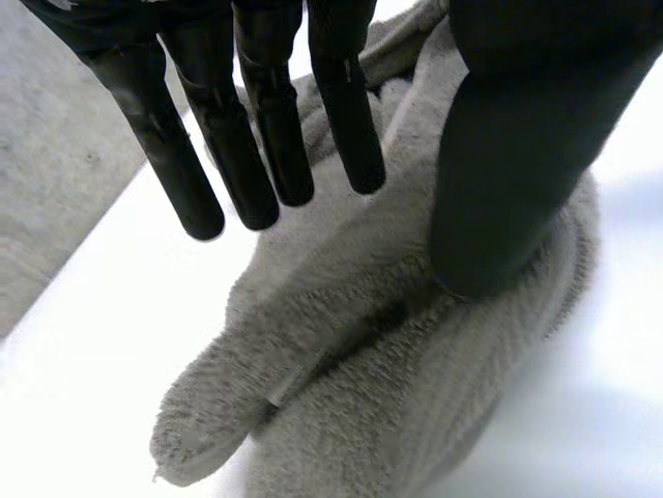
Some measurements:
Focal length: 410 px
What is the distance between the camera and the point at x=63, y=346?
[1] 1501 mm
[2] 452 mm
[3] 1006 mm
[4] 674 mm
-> [2]
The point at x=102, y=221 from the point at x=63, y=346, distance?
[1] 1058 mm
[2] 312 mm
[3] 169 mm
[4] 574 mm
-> [2]
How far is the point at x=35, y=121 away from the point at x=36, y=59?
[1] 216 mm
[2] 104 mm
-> [2]
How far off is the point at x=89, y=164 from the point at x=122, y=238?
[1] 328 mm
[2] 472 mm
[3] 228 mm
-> [3]
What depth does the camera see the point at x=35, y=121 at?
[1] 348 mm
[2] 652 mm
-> [2]
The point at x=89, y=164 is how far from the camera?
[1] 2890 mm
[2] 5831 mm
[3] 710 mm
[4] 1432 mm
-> [3]
